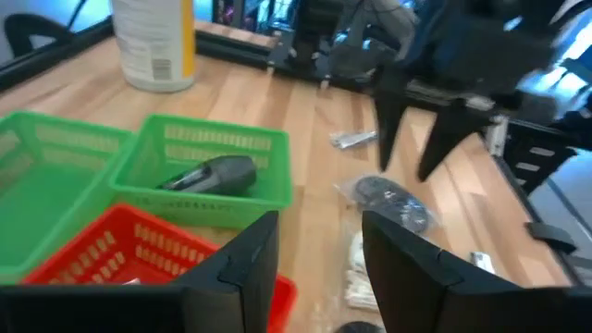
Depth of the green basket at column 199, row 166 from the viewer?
It's 303 mm away.
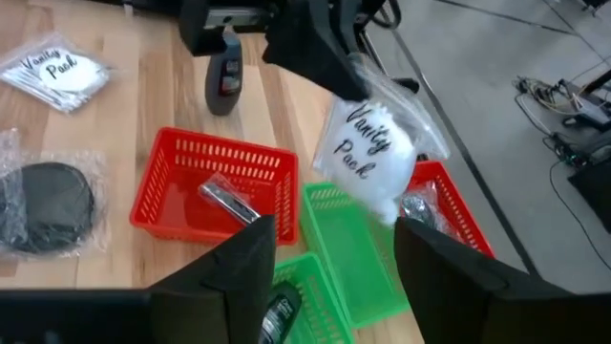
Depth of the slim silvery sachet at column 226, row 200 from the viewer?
It's 354 mm away.
